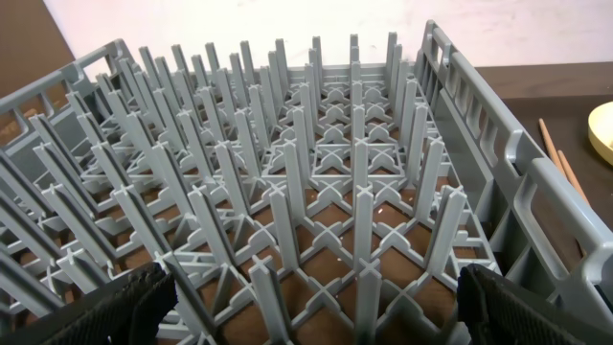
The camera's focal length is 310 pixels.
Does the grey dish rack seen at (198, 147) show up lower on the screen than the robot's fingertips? no
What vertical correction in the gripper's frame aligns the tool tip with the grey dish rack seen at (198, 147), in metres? down by 0.041 metres
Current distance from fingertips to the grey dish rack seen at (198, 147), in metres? 0.247 metres
